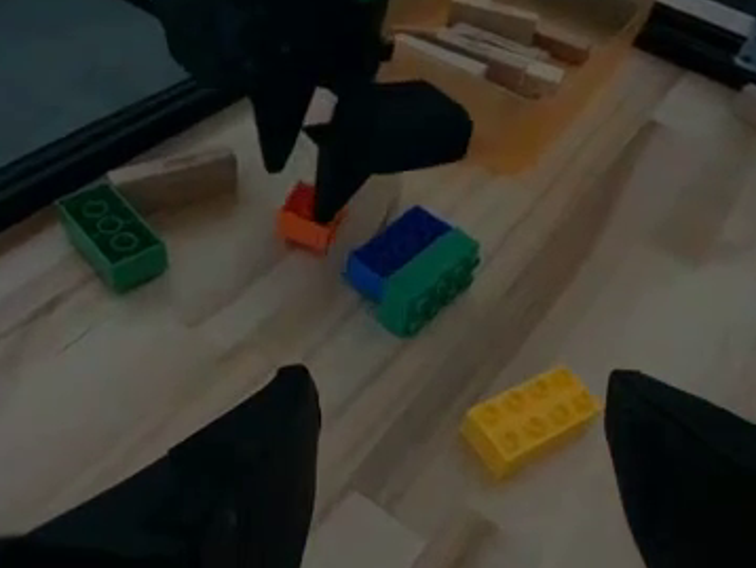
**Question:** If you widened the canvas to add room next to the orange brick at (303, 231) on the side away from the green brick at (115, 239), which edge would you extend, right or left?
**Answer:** Right

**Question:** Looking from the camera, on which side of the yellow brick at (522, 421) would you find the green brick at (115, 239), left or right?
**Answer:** Left

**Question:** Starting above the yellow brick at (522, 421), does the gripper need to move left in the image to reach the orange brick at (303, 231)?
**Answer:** Yes

